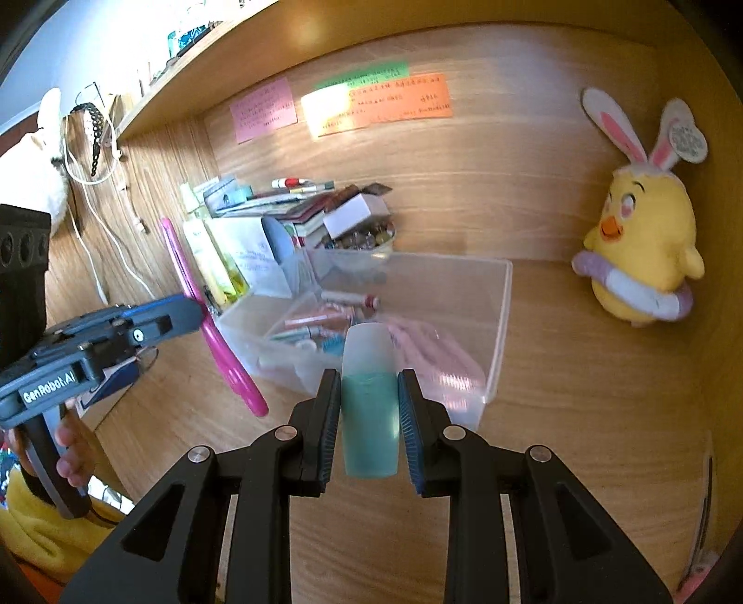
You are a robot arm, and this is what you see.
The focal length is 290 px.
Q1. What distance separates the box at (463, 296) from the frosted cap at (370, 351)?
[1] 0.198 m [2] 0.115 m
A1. [1]

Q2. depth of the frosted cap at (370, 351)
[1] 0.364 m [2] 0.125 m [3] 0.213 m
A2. [2]

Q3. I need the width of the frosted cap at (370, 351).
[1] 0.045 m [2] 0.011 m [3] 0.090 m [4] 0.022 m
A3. [4]

